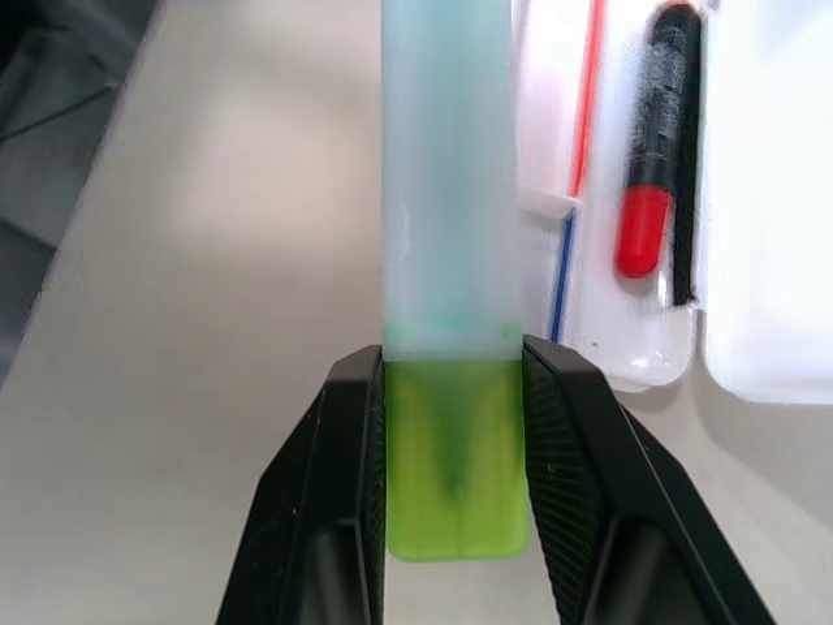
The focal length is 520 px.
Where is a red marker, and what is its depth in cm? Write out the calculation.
Position in the image: (669, 65)
Edges: (631, 135), (678, 143)
Apparent size = √((678 − 631)² + (143 − 135)²) = 48 px
True size ≈ 1.8 cm
Distance = focal length × true size / apparent size = 520 × 1.8 / 48 = 19.5 cm
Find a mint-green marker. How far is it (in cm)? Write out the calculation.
Position in the image: (452, 302)
Edges: (384, 280), (514, 277)
Apparent size = √((514 − 384)² + (280 − 277)²) = 130 px
True size ≈ 2.2 cm
Distance = focal length × true size / apparent size = 520 × 2.2 / 130 = 8.8 cm
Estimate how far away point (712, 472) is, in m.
0.188
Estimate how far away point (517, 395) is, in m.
0.088
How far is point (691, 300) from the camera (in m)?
0.191
